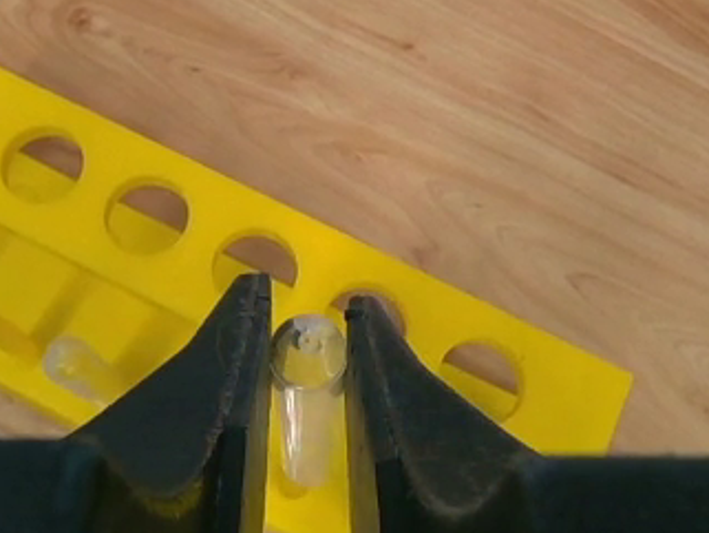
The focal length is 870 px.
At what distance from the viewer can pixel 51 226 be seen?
21.9 cm

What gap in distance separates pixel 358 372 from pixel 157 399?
26 millimetres

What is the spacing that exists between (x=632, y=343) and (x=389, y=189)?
0.106 meters

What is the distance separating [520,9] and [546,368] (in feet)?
0.625

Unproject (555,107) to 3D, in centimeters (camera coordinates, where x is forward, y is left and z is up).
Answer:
(34.6, -8.0, 6.4)

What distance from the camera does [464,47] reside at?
350 millimetres

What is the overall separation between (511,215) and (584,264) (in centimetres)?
3.3

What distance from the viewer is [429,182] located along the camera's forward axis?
0.332 m

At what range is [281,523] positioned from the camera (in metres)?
0.281

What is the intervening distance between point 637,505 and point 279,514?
10.19 inches

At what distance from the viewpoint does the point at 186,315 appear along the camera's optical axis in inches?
8.51

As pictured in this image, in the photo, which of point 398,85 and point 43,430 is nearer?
point 43,430

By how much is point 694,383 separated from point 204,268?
195 millimetres

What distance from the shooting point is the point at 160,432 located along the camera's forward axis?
0.086 meters

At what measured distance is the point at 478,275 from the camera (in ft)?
1.065

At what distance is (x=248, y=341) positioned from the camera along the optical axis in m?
0.117

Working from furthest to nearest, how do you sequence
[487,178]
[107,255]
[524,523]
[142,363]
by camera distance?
[487,178] → [142,363] → [107,255] → [524,523]

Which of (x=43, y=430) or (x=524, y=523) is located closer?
(x=524, y=523)

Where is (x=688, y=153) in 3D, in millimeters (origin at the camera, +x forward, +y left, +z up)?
(346, -132, 45)

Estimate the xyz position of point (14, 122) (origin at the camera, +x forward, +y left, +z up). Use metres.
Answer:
(0.226, 0.091, 0.039)

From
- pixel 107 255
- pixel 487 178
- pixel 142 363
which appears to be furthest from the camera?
pixel 487 178

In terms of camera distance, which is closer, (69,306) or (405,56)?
(69,306)

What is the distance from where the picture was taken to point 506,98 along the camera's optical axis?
345 mm
